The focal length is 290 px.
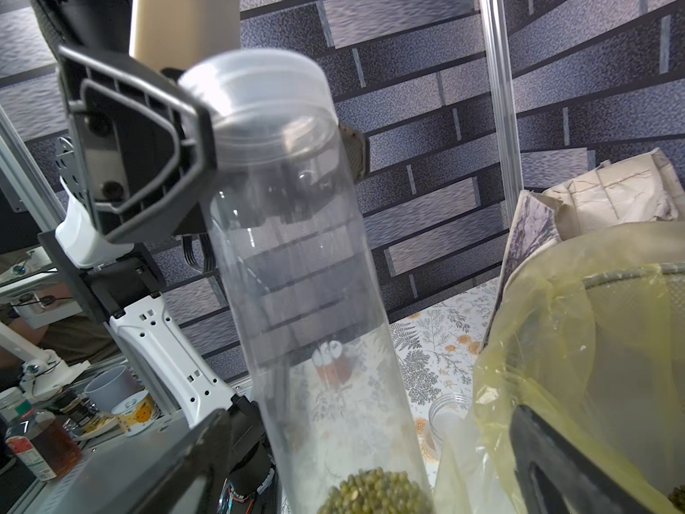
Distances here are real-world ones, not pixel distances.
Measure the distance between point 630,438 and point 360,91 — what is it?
2.269ft

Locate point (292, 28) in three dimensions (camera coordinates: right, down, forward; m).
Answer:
(-0.101, -0.441, 0.610)

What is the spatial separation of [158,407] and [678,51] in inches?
46.92

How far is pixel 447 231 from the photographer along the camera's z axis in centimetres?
78.3

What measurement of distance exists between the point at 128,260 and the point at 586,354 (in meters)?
0.545

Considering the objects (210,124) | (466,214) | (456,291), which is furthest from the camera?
(456,291)

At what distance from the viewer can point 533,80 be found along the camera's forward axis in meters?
0.616

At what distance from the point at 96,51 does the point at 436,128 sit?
0.719m

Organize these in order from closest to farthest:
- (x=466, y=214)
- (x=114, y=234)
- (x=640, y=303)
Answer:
1. (x=114, y=234)
2. (x=640, y=303)
3. (x=466, y=214)

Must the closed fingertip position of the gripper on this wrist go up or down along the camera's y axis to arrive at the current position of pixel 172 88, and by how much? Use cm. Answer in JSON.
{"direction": "up", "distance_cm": 9.9}

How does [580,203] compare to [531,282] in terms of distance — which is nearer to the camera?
[531,282]

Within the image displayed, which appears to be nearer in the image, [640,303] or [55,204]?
[640,303]

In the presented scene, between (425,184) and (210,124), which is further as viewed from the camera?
(425,184)

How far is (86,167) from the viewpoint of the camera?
0.112m

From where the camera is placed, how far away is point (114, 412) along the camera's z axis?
2.355 feet

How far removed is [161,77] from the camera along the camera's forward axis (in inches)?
3.91

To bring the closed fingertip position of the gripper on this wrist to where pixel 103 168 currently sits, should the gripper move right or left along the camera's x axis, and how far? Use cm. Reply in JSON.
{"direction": "left", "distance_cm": 9.6}

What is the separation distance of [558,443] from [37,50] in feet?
2.871

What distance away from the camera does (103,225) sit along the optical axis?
11.9 centimetres

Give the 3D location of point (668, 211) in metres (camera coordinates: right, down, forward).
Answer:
(0.441, -0.058, 0.349)

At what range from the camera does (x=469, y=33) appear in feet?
2.169

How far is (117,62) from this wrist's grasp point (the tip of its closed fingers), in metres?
0.138

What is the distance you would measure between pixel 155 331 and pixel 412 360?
477 millimetres

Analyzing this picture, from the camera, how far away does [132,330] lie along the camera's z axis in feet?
1.379

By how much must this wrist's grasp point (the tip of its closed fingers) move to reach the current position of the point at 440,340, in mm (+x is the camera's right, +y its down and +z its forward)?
(220, 129, 552)

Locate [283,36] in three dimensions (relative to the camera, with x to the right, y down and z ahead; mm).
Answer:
(-119, -427, 612)

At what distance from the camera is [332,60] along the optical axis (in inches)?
24.87
